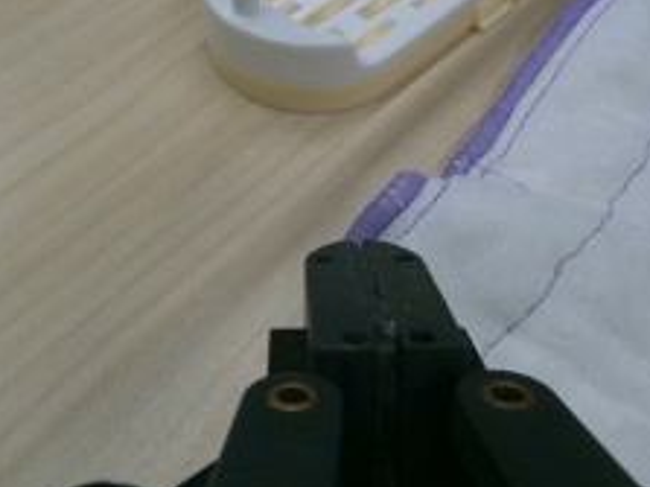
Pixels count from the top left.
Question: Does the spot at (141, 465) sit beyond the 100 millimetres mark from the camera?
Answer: yes

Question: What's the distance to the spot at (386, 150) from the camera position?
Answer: 184 millimetres

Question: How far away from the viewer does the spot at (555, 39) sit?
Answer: 207 millimetres

